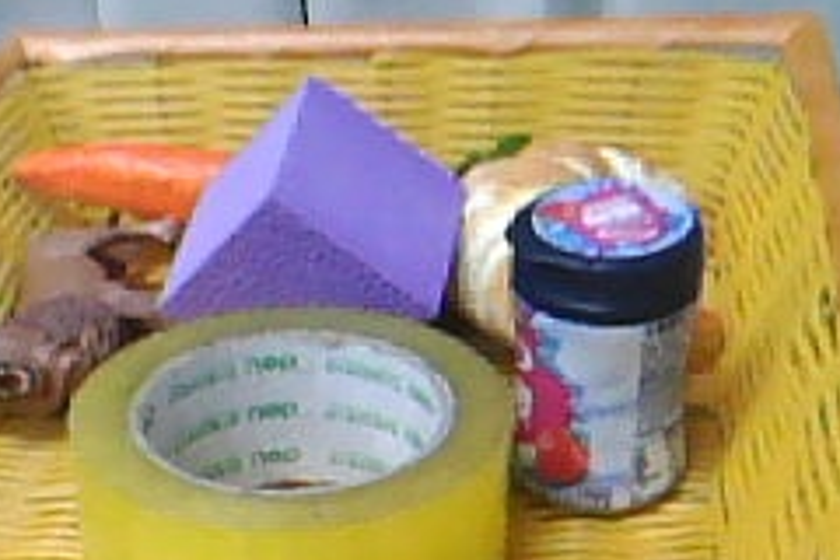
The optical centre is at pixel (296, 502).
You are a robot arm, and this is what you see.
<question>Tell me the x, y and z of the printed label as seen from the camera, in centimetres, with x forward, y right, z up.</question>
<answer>(43.3, 7.8, 3.9)</answer>
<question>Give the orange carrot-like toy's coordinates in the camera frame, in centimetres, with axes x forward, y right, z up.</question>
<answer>(56.4, -5.7, 10.7)</answer>
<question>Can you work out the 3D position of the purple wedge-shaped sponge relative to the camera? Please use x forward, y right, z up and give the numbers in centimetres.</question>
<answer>(47.3, 0.5, 8.2)</answer>
